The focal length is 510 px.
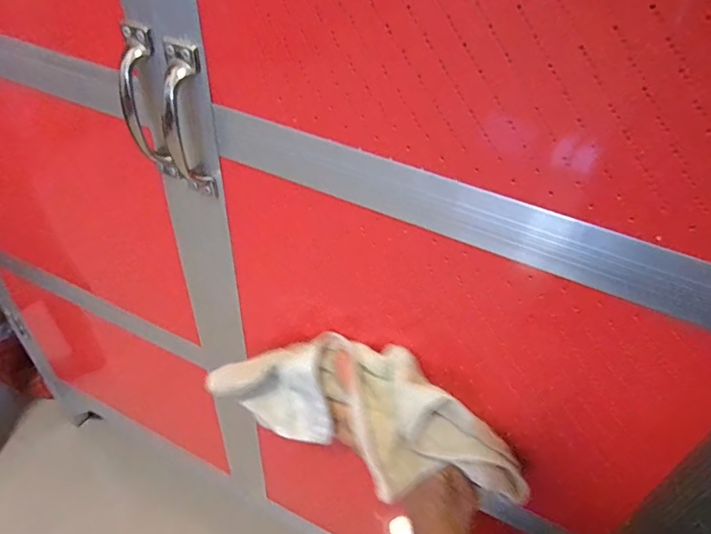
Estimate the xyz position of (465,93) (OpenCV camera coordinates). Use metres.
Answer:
(0.049, -0.076, 0.227)

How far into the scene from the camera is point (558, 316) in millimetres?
274

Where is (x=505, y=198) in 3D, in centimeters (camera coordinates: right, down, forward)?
(7.3, -3.3, 24.8)

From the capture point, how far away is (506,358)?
0.311 metres

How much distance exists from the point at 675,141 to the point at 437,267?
13.5cm

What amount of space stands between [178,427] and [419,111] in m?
0.786

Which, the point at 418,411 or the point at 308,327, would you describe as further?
the point at 308,327

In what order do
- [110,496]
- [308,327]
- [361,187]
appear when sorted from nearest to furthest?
[361,187]
[308,327]
[110,496]

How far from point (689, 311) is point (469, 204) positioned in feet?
0.373

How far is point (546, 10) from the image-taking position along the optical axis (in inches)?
7.62

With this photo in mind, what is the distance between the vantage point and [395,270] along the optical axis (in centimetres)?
31.8

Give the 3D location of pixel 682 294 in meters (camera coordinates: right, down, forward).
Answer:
(0.151, 0.013, 0.234)

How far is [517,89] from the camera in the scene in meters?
0.216

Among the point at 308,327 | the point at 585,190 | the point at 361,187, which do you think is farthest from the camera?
the point at 308,327

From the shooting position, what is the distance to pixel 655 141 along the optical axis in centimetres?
20.2

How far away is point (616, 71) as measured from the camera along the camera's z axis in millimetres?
195

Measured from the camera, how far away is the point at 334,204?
0.306 m

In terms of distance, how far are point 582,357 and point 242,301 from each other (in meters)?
0.249

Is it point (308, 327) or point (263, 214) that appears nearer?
point (263, 214)

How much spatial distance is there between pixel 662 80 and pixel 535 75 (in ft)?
0.151

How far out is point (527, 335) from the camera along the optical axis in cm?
29.1

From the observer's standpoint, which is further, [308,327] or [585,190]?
[308,327]

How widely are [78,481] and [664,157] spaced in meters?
0.934
